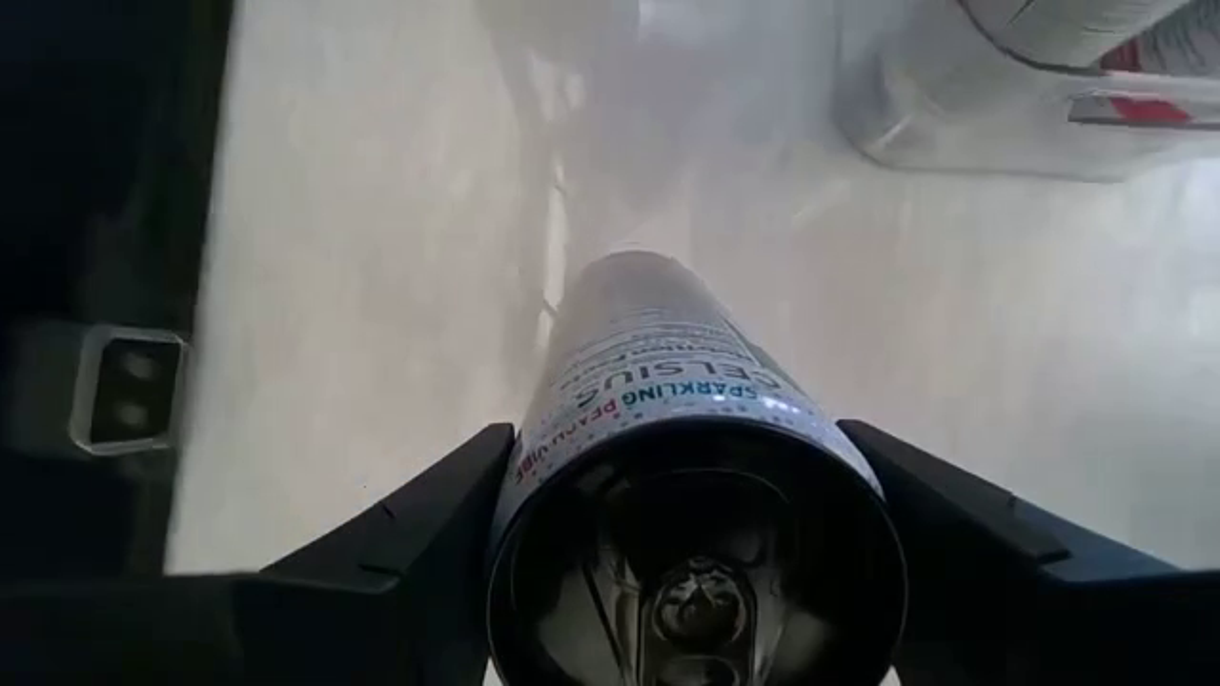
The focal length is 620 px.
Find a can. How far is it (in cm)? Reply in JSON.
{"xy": [696, 553], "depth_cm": 7.8}
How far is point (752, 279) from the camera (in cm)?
26.2
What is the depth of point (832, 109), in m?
0.264
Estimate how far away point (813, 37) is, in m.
0.265
